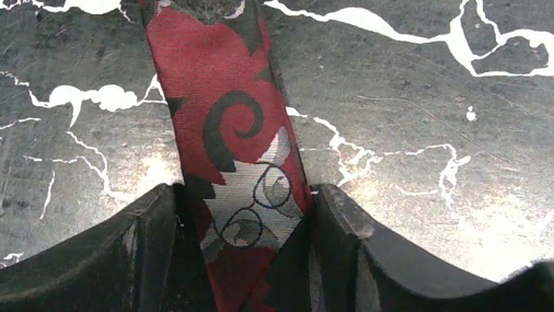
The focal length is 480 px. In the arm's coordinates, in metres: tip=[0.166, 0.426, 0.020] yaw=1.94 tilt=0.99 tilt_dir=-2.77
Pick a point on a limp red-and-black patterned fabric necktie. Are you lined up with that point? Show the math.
Limp red-and-black patterned fabric necktie: pixel (249, 194)
Going straight down, the gripper lands at: (243, 194)
Error right in the image ≈ 0.002 m
Error up in the image ≈ 0.000 m
Image right, in the arm's axes = (cos(yaw), sin(yaw)) = (cos(1.94), sin(1.94)) = (-0.361, 0.933)
Image up, in the arm's axes = (-sin(yaw), cos(yaw)) = (-0.933, -0.361)
Move = error right × image right + error up × image up = 0.002 × (-0.361, 0.933) + 0.000 × (-0.933, -0.361) = (-0.001, 0.002) m
Goal = tip + move = (0.166, 0.426) + (-0.001, 0.002) = (0.165, 0.428) m
Distance to move = √((-0.001)² + 0.002²) = 0.002 m
Lined up (within 0.02 m)? 0.002 < 0.02, so yes
